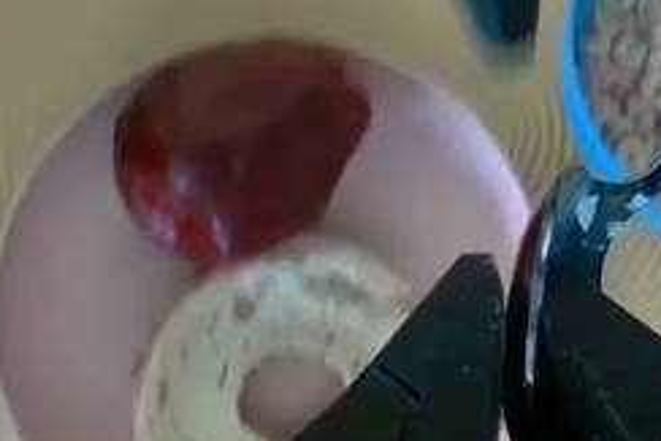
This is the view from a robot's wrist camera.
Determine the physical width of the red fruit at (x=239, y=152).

around 8.8 cm

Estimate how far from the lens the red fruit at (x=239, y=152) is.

around 27.3 cm

